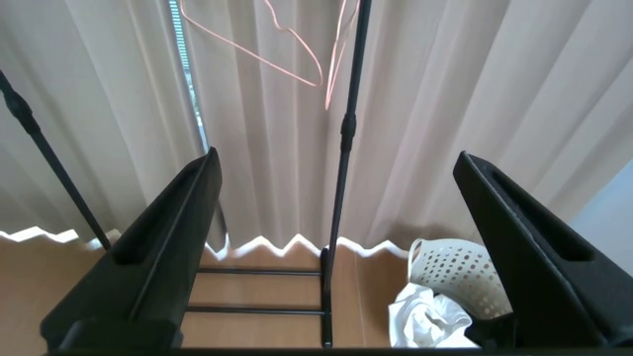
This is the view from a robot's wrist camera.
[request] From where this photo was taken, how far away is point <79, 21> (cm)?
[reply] About 72.9 cm
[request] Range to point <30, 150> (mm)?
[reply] About 1048 mm
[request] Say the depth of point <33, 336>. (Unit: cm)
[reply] About 113.2 cm
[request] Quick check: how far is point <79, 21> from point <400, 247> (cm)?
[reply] About 135.5 cm
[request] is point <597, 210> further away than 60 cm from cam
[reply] Yep
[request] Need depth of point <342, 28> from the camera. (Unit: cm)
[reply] About 76.1 cm
